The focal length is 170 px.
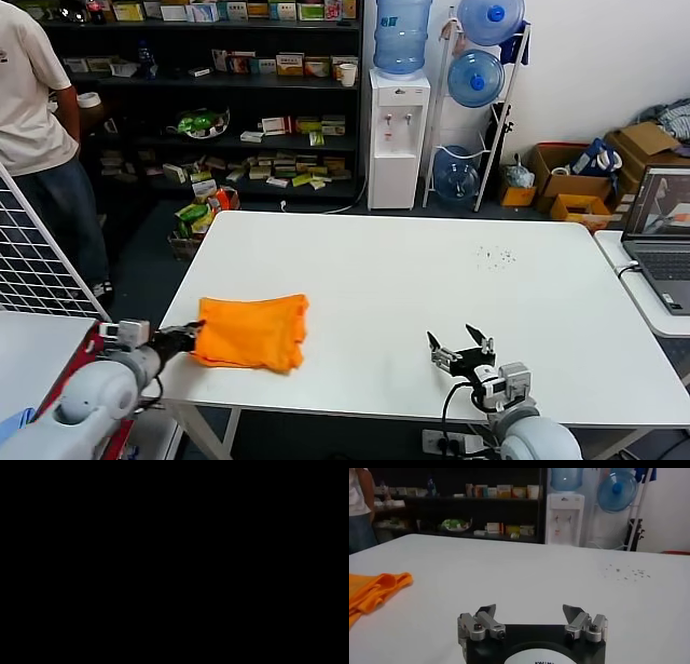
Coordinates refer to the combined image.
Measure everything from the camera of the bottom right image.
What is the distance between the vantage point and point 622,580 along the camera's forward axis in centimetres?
42.6

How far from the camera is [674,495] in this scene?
1519 millimetres

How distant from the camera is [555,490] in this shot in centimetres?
149.2

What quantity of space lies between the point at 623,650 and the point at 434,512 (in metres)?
2.368

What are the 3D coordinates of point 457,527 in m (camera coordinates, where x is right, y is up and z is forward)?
(-0.679, 0.417, 1.844)

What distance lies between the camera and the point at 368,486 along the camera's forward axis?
125.3 cm

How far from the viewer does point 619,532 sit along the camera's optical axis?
1.721m

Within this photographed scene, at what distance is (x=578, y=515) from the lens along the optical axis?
1.427 m

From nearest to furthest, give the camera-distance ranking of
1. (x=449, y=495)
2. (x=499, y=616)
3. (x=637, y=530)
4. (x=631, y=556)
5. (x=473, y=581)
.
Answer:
(x=499, y=616) → (x=473, y=581) → (x=631, y=556) → (x=637, y=530) → (x=449, y=495)

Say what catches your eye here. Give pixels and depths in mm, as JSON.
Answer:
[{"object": "shirt", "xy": [373, 592], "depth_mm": 359}]

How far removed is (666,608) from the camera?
1.098 feet

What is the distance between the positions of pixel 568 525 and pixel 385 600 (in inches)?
54.64

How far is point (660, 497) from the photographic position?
1547 mm

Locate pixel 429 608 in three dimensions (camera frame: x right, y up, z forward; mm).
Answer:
(-184, -84, 347)

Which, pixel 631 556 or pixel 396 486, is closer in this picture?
pixel 631 556

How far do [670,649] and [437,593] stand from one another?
0.440 meters

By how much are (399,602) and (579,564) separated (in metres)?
0.456

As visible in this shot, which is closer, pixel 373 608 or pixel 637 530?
pixel 373 608
